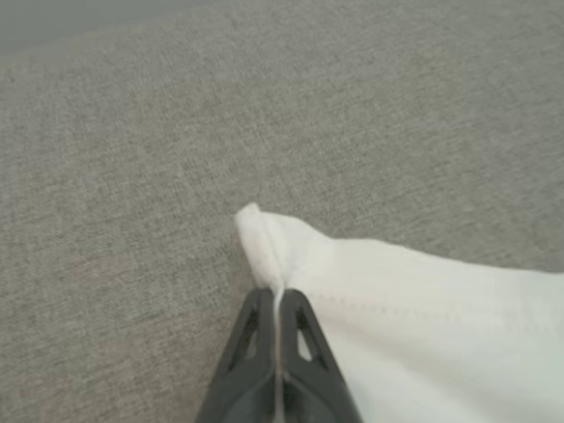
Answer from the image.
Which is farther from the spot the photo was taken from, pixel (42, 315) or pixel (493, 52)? pixel (493, 52)
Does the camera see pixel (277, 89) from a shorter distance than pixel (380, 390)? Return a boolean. false
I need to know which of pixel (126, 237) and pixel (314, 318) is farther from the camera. pixel (126, 237)
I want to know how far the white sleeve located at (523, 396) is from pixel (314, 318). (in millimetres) 56 mm
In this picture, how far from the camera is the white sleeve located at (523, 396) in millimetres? 98 mm
